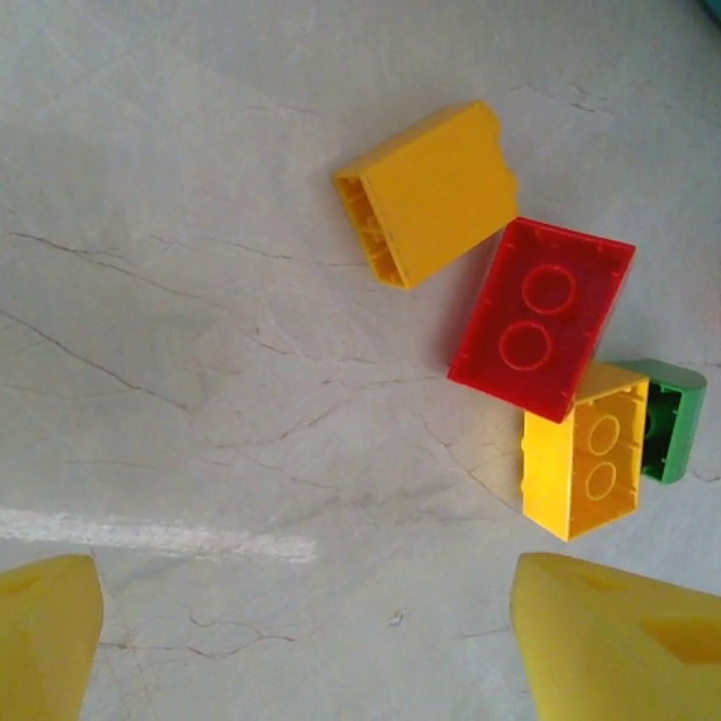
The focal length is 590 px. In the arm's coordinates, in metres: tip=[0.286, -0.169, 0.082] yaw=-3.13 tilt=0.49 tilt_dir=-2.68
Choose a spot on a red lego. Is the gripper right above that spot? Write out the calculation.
Red lego: at (555, 278)
Where the gripper would land: (192, 446)
Error right in the picture: about 0.091 m
Error up in the picture: about 0.039 m
Picture right, in the arm's axes = (cos(yaw), sin(yaw)) = (cos(-3.13), sin(-3.13)) = (-1.000, -0.012)
Picture up, in the arm's axes = (-sin(yaw), cos(yaw)) = (0.012, -1.000)
Move = error right * picture right + error up * picture up = 0.091 * (-1.000, -0.012) + 0.039 * (0.012, -1.000) = (-0.091, -0.040) m
Goal = tip + move = (0.286, -0.169) + (-0.091, -0.040) = (0.195, -0.209) m
Length of the move = sqrt((-0.091)^2 + (-0.040)^2) = 0.099 m
Lined up (within 0.02 m)? 0.099 >= 0.02, so no
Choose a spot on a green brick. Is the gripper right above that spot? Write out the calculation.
Green brick: at (678, 389)
Where the gripper would land: (192, 446)
Error right in the picture: about 0.143 m
Error up in the picture: about 0.003 m
Picture right, in the arm's axes = (cos(yaw), sin(yaw)) = (cos(-3.13), sin(-3.13)) = (-1.000, -0.012)
Picture up, in the arm's axes = (-sin(yaw), cos(yaw)) = (0.012, -1.000)
Move = error right * picture right + error up * picture up = 0.143 * (-1.000, -0.012) + 0.003 * (0.012, -1.000) = (-0.143, -0.005) m
Goal = tip + move = (0.286, -0.169) + (-0.143, -0.005) = (0.143, -0.174) m
Length of the move = sqrt((-0.143)^2 + (-0.005)^2) = 0.143 m
Lined up (within 0.02 m)? 0.143 >= 0.02, so no
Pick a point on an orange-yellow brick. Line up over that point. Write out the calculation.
Orange-yellow brick: at (431, 191)
Where the gripper would land: (192, 446)
Error right in the picture: about 0.056 m
Error up in the picture: about 0.061 m
Picture right, in the arm's axes = (cos(yaw), sin(yaw)) = (cos(-3.13), sin(-3.13)) = (-1.000, -0.012)
Picture up, in the arm's axes = (-sin(yaw), cos(yaw)) = (0.012, -1.000)
Move = error right * picture right + error up * picture up = 0.056 * (-1.000, -0.012) + 0.061 * (0.012, -1.000) = (-0.055, -0.062) m
Goal = tip + move = (0.286, -0.169) + (-0.055, -0.062) = (0.231, -0.231) m
Length of the move = sqrt((-0.055)^2 + (-0.062)^2) = 0.083 m
Already lined up (within 0.02 m)? 0.083 >= 0.02, so no
